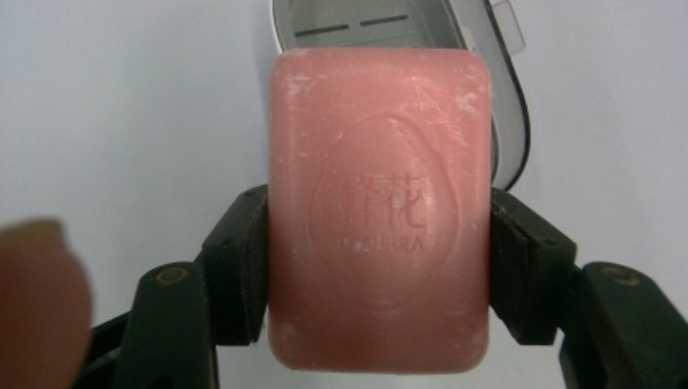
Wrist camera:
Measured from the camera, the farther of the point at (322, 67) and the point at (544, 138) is the point at (544, 138).
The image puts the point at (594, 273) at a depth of 0.065 meters.
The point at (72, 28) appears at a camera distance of 0.185 meters.
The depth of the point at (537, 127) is 0.194 meters.
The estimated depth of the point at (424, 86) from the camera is 0.073 meters.
